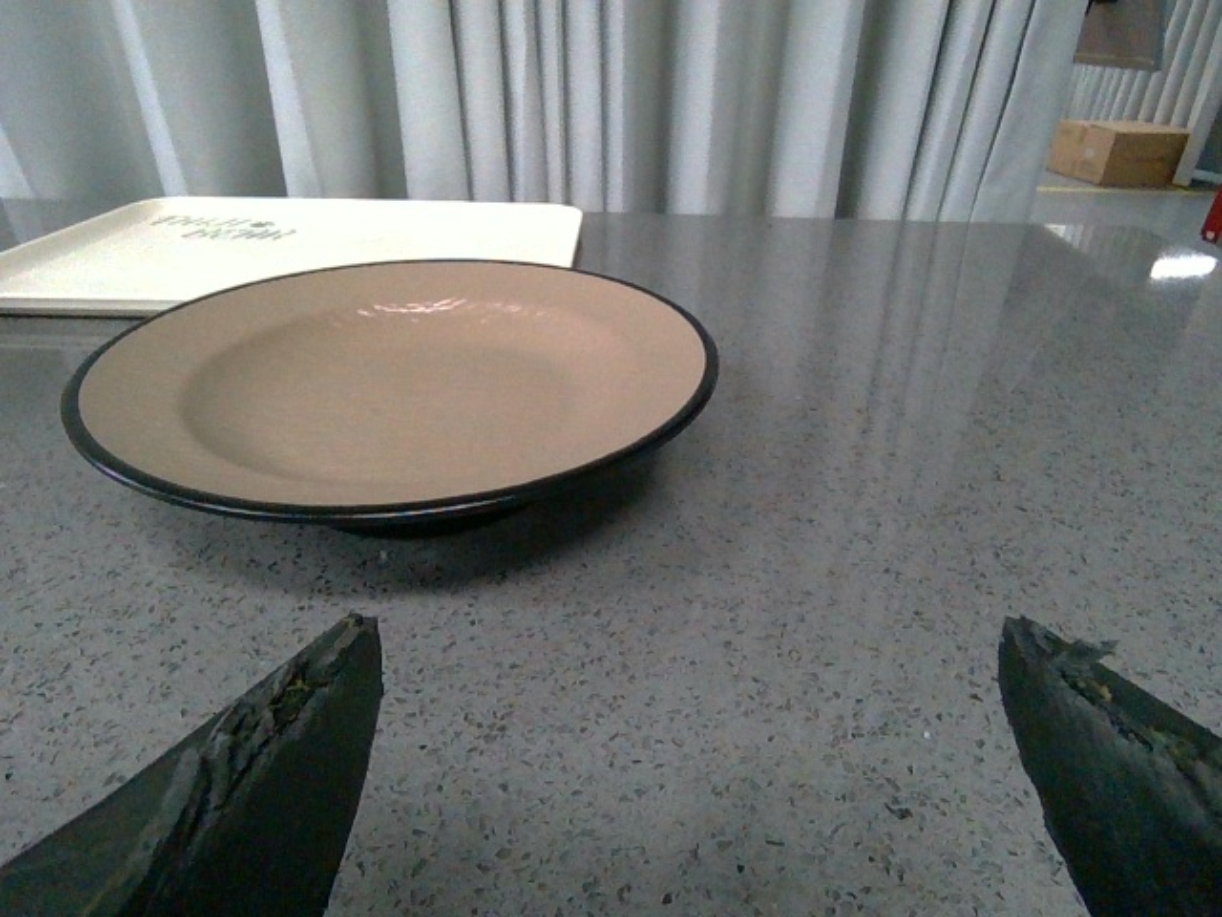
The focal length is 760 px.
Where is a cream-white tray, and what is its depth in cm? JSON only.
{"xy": [115, 268], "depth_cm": 53.3}
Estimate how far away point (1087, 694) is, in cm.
8.3
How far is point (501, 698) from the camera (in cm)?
20.0
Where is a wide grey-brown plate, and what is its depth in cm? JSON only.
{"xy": [403, 373], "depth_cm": 33.0}
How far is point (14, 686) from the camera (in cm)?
20.2
